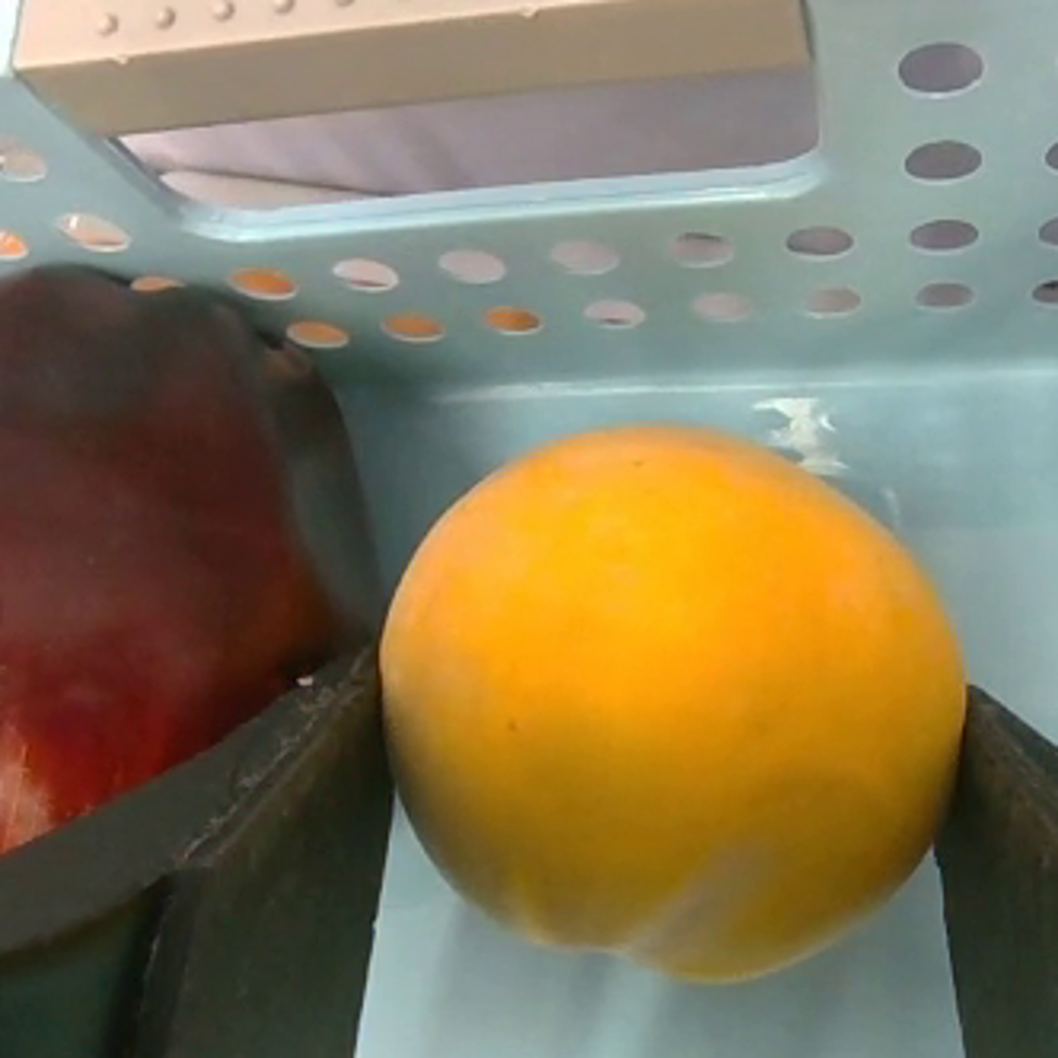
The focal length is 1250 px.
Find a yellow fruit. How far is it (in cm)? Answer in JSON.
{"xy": [673, 680], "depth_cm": 10.8}
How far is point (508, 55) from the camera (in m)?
0.116
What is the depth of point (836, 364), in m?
0.181
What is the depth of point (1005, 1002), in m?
0.112
